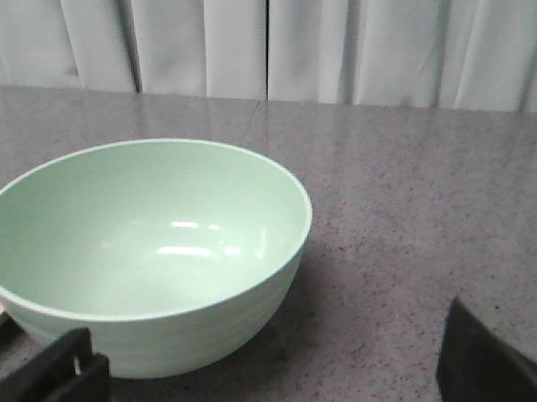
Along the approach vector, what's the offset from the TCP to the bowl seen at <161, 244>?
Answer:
Roughly 275 mm.
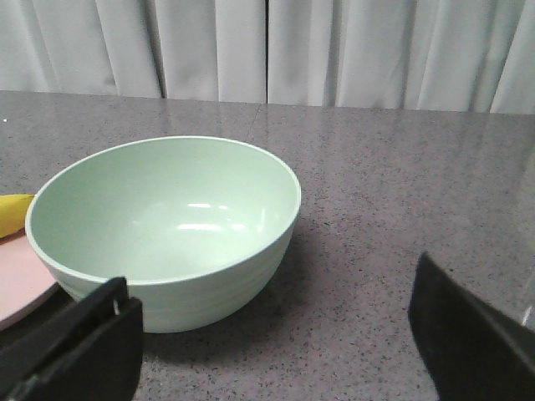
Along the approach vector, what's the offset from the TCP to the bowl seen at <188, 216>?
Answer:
Roughly 276 mm.
